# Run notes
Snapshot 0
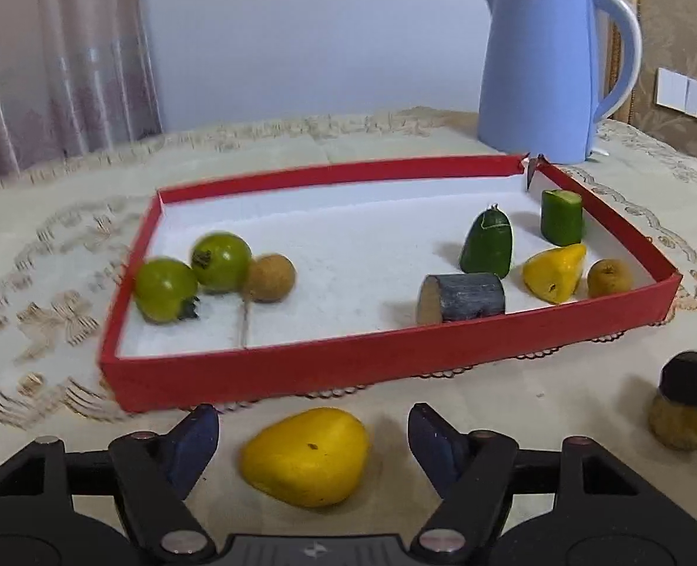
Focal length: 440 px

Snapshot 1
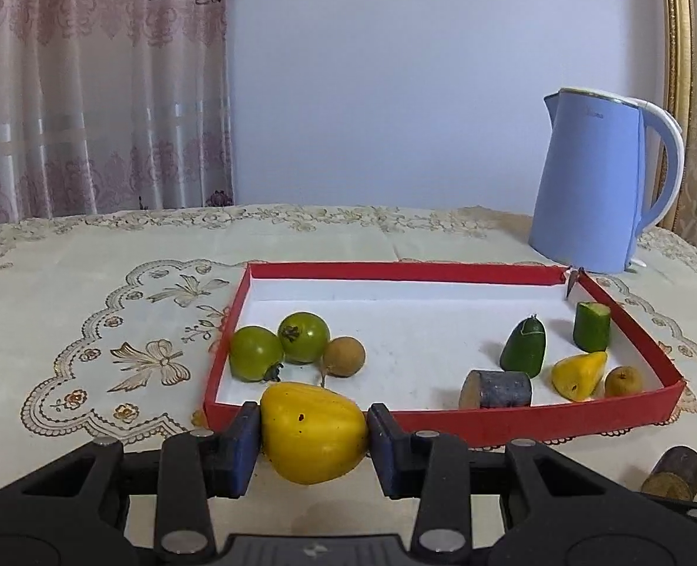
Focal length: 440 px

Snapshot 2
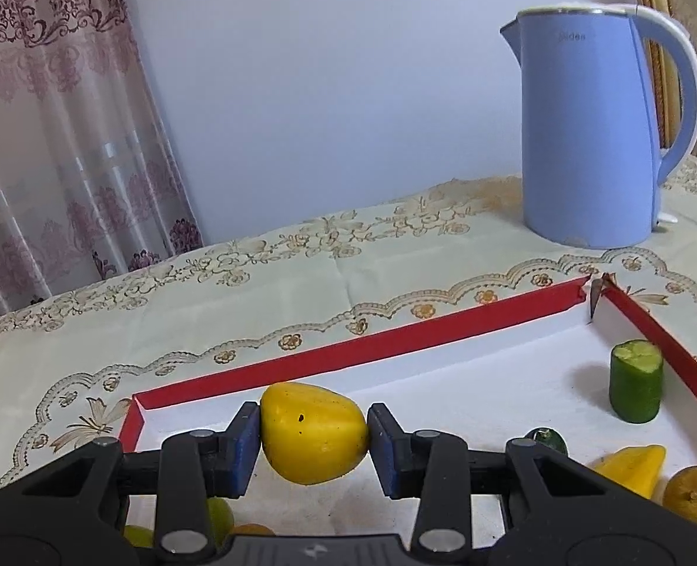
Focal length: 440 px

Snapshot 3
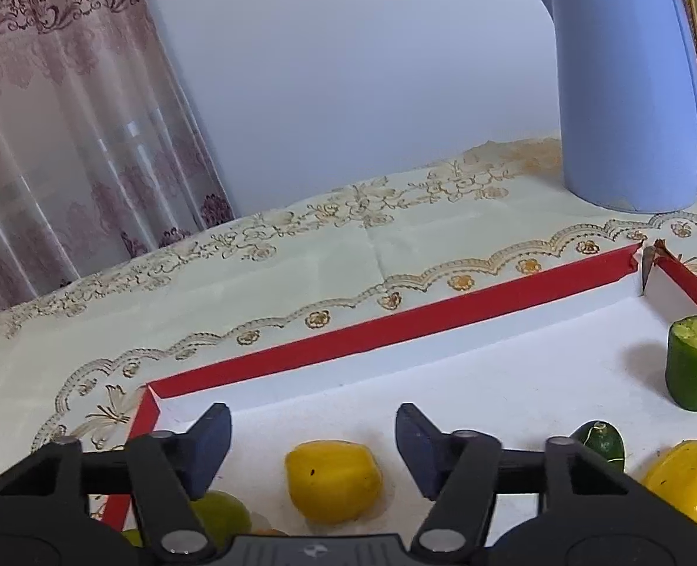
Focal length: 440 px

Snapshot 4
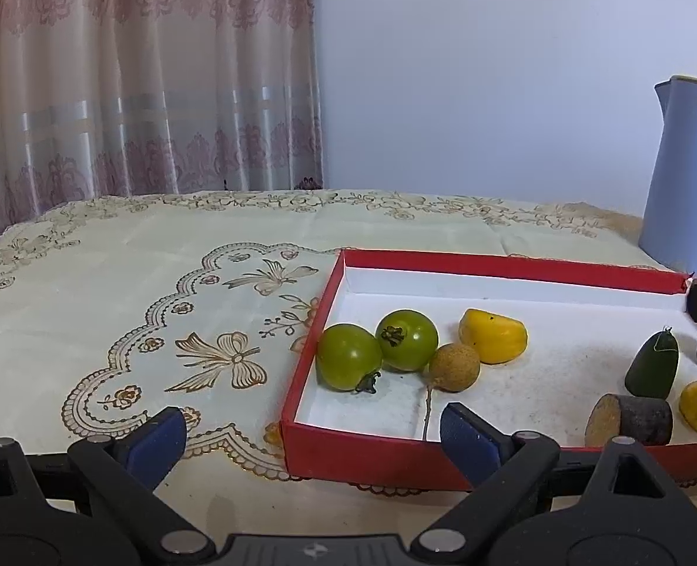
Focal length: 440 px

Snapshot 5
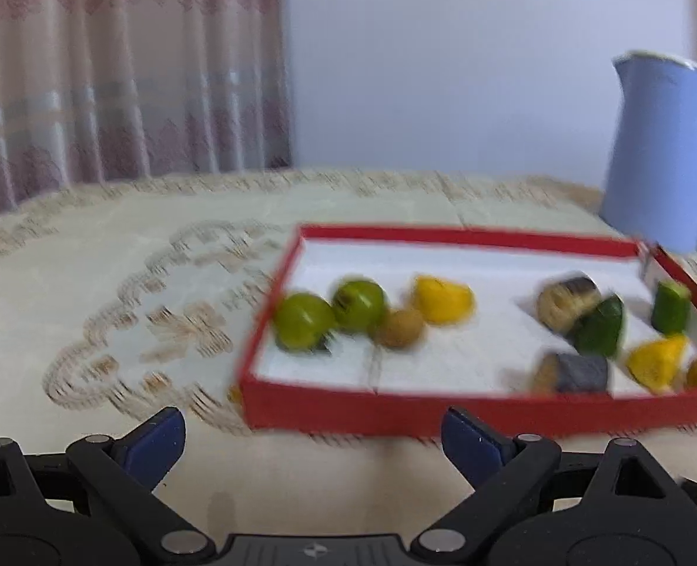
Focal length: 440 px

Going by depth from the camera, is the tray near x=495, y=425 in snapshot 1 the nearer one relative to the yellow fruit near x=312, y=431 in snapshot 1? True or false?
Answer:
false
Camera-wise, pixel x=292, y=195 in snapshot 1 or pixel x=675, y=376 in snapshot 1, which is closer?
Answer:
Pixel x=675, y=376 in snapshot 1 sits closer.
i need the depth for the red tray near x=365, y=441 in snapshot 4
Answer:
That's 16.1 centimeters.
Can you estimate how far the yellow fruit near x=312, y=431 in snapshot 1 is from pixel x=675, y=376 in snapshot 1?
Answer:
Approximately 27.9 centimeters.
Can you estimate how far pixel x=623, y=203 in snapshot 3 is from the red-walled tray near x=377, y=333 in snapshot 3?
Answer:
Just about 27.0 centimeters.
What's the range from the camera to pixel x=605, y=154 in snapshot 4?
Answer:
Depth: 103.2 centimeters.
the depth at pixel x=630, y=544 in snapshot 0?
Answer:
5.1 centimeters from the camera.
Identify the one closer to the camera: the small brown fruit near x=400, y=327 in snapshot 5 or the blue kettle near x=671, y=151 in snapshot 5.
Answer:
Pretty sure it's the small brown fruit.
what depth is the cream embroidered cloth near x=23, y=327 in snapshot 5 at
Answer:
Maybe 27.3 centimeters.
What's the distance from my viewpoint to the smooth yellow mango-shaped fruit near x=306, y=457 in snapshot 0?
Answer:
About 12.8 centimeters from the camera.
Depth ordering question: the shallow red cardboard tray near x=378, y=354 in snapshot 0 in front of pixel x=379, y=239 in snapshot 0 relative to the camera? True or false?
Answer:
true
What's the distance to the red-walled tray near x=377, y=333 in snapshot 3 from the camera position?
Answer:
I'd estimate 23.6 centimeters.
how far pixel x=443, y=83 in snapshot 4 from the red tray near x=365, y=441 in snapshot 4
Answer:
I'd say 118.4 centimeters.
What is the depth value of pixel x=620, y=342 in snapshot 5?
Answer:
Pixel x=620, y=342 in snapshot 5 sits about 24.3 centimeters away.
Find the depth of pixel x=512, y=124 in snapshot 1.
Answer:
Maybe 113.1 centimeters.
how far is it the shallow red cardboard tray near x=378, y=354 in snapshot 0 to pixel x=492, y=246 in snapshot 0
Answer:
Estimated: 11.6 centimeters.
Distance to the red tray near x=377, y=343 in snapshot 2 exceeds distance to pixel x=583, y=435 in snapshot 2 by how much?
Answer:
Roughly 6.0 centimeters farther from the camera.
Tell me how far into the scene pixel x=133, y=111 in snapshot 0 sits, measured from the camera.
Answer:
Roughly 115.9 centimeters.
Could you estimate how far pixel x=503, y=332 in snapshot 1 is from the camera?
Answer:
35.3 centimeters or so.
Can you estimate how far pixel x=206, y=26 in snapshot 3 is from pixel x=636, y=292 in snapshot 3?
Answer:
About 117.2 centimeters, straight-line.
